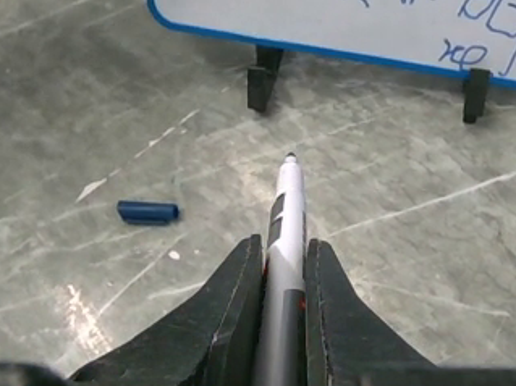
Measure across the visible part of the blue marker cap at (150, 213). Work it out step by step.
True size: about 4.3 cm
Opposite edges: (118, 211), (179, 216)
Size in the image = sqrt((179 - 118)^2 + (216 - 211)^2) = 61 px
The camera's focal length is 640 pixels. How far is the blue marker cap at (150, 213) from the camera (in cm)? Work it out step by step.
Distance from the camera = focal length * true size / size in the image = 640 * 4.3 / 61 = 45.1 cm
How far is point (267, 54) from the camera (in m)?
0.462
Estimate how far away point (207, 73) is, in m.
0.492
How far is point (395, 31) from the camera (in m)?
0.423
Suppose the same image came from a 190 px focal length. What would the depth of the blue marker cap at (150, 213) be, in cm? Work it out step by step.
Distance from the camera = focal length * true size / size in the image = 190 * 4.3 / 61 = 13.4 cm
